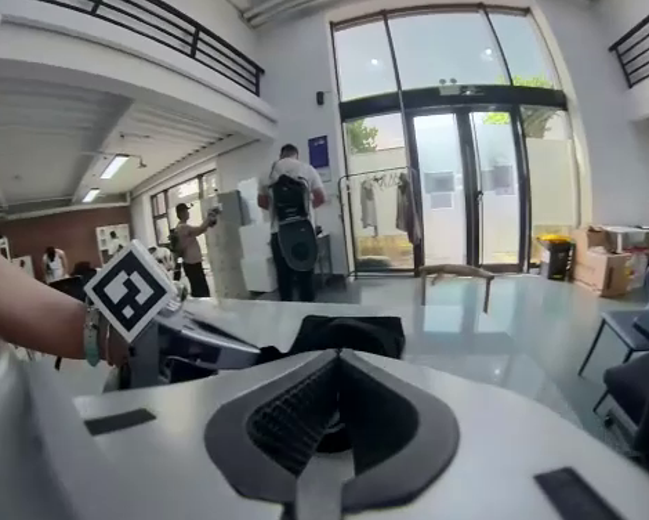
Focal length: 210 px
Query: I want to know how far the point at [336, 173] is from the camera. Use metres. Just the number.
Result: 2.667
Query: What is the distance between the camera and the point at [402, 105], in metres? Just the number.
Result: 2.299
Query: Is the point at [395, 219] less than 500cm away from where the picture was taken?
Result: Yep.
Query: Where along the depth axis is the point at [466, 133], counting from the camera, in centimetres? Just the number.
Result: 212.7
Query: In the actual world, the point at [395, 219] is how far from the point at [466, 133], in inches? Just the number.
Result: 60.5
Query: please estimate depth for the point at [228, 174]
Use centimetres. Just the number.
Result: 334.6
